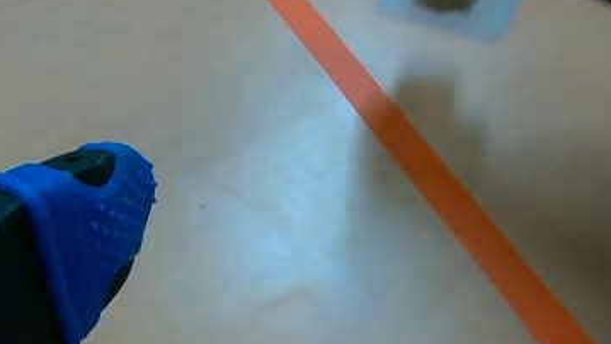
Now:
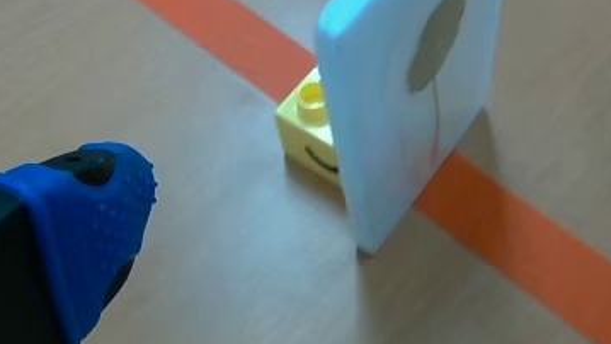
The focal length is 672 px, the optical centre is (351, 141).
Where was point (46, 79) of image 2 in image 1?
[216, 29]
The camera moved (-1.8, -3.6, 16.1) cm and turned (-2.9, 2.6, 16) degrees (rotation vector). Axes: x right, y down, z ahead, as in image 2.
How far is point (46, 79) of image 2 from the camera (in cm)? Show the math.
Match in image 1: (216, 29)
Lens distortion: small
With the camera's turn undone = (216, 29) rotated by (2.9, -2.6, -16) degrees = (152, 40)
Disparity in x = 152 − 46 = 106 px
Pixels from centre = 152 − 351 = -199 px
Depth = (focal length × move right − pixels from centre × move ahead) ÷ disparity = (672 × (-1.8) − (-199) × 16.1) ÷ 106 = (-1209.6 − (-3203.9)) ÷ 106 = 1994.3 ÷ 106 = 18.8 cm
